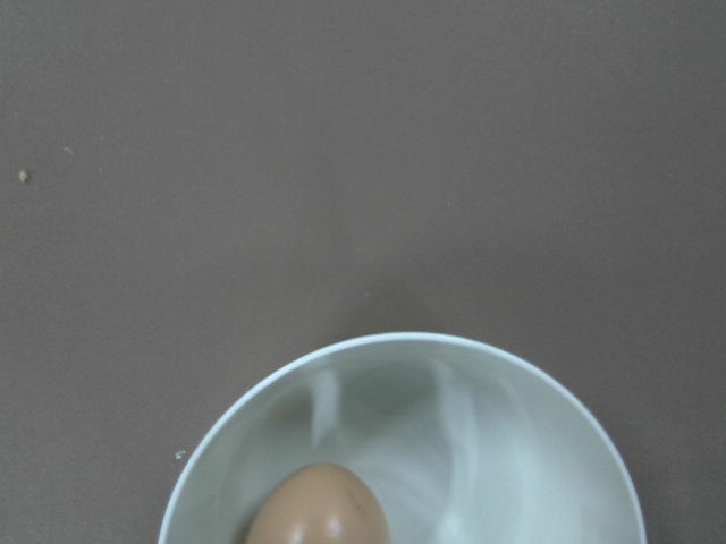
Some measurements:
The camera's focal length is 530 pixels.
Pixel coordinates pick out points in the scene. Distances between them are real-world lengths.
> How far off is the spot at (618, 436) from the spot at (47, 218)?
I'd say 8.0 inches.
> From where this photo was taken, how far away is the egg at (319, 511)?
Roughly 5.9 inches from the viewpoint.
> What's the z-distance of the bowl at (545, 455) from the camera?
That's 6.2 inches.
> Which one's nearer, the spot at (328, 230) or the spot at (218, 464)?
The spot at (218, 464).
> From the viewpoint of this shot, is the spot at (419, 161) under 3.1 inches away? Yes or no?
No.
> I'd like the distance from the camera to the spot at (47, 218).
6.7 inches.
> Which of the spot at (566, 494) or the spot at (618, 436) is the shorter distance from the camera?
The spot at (566, 494) is closest.
